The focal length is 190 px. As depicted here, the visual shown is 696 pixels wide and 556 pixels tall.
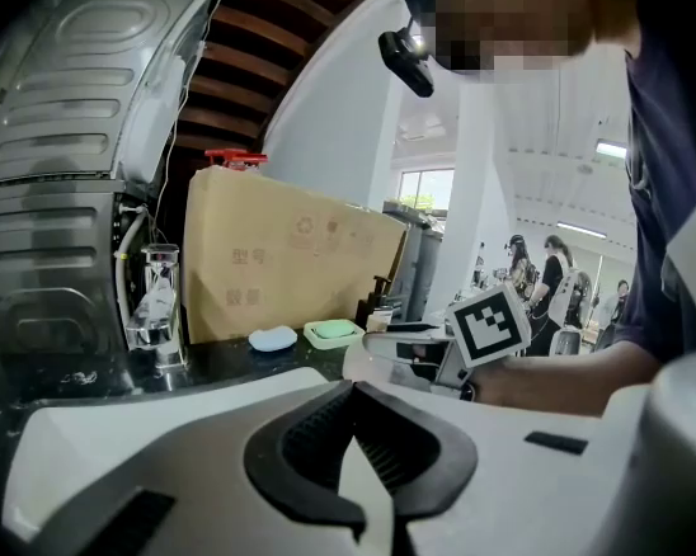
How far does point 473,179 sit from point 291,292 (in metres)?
1.506

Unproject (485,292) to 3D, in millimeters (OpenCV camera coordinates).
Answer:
(131, 13, 158)

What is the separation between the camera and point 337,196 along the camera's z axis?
90.3 centimetres

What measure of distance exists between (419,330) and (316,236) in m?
0.253

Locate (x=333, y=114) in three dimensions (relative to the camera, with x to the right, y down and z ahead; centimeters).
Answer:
(-9.1, -98.0, 95.9)

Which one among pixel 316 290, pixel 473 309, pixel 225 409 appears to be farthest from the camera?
pixel 316 290

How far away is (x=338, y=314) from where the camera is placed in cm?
49.6

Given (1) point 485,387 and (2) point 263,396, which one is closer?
(1) point 485,387

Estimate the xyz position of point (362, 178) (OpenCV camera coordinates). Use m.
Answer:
(0.061, -0.432, 0.779)

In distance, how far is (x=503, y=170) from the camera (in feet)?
8.199

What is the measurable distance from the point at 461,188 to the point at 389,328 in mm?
1453

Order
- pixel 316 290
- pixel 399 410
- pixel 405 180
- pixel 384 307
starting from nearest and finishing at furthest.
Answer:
1. pixel 399 410
2. pixel 316 290
3. pixel 384 307
4. pixel 405 180

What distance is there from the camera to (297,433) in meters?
0.062

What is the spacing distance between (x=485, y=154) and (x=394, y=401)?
1.716 m

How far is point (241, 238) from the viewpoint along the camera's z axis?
28.5 cm

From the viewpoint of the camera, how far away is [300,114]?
131.6 centimetres

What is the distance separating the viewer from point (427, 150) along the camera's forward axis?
3060 millimetres

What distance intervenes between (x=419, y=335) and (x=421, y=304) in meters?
1.498

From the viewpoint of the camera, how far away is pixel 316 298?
1.404ft

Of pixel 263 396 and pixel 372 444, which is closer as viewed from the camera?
pixel 372 444

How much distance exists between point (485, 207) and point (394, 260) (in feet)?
3.796

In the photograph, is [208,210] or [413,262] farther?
[413,262]

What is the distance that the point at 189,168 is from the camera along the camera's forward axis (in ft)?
5.229
